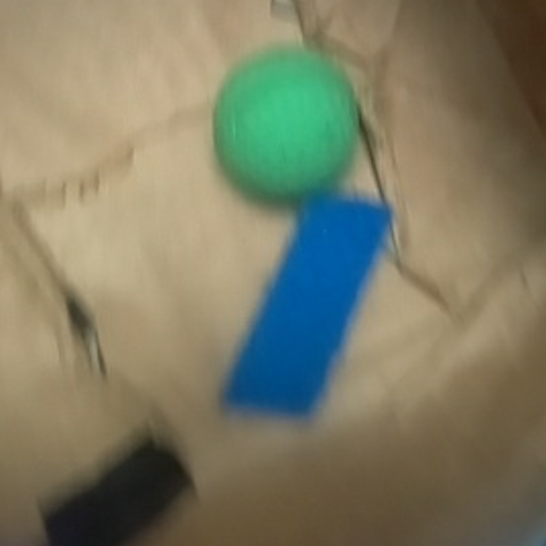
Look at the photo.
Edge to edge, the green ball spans 0.038 m.
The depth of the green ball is 0.171 m.
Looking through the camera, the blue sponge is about 0.196 m away.
